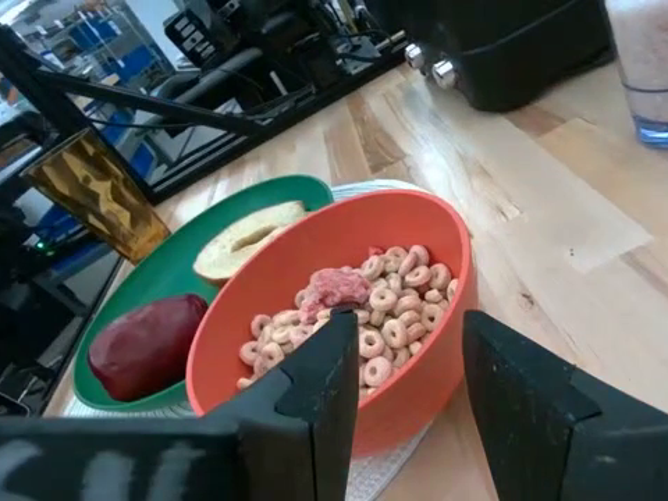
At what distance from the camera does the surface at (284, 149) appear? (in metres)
0.673
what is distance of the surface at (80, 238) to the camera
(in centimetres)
81.6
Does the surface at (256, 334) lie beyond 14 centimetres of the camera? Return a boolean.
True
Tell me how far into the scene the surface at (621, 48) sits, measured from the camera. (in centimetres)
25.2
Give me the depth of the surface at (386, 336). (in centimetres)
22.3
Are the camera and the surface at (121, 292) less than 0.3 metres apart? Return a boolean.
False
